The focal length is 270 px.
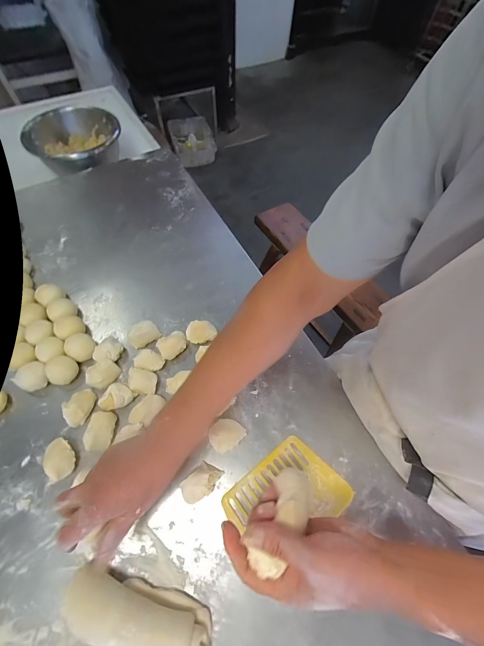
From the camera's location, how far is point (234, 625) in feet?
1.08

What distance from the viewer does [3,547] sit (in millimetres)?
357

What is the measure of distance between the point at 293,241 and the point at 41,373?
2.367 ft

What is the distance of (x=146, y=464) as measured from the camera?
304 mm

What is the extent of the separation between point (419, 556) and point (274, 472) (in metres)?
0.19

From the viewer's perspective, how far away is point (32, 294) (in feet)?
1.66

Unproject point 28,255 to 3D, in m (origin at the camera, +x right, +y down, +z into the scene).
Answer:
(-0.445, -0.140, 0.574)

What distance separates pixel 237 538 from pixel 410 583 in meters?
0.16

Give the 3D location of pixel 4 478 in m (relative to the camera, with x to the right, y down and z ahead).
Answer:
(-0.341, 0.223, 0.393)

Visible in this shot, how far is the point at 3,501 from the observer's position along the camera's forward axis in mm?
380

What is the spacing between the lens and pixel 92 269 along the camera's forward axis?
567 millimetres

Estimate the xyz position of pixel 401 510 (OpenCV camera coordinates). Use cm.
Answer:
(22.9, 26.8, 39.3)

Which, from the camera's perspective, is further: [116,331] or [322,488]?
[116,331]

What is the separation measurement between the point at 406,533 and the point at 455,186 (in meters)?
0.44

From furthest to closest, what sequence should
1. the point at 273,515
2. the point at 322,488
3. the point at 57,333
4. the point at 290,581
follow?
the point at 57,333 → the point at 322,488 → the point at 273,515 → the point at 290,581

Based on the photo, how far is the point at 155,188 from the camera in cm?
68.5

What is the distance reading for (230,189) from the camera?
184.8 centimetres

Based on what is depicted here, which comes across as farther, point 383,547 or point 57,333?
point 57,333

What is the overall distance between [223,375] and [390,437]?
0.23 m

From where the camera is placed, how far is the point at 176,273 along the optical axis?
57.4 cm

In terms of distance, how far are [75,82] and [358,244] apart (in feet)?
8.54

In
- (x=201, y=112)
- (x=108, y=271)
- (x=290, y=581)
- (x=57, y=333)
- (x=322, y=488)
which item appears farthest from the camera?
(x=201, y=112)

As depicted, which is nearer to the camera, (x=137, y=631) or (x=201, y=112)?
(x=137, y=631)
